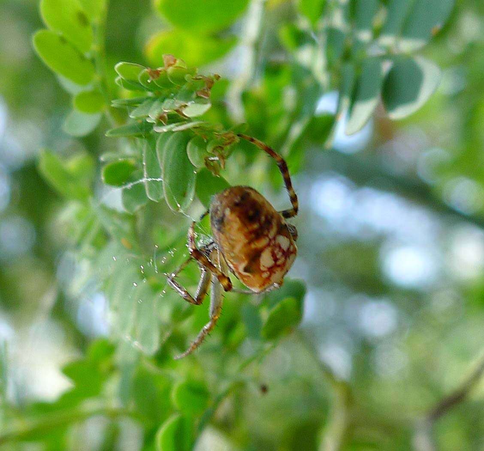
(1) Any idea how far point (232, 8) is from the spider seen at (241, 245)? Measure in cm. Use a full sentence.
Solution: The real-world distance between point (232, 8) and the spider seen at (241, 245) is approximately 3.2 centimeters.
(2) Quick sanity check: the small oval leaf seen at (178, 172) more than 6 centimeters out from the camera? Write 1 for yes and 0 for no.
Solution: 1
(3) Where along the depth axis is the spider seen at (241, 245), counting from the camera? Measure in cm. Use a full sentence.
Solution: The spider seen at (241, 245) appears at a camera distance of 9.6 centimeters.
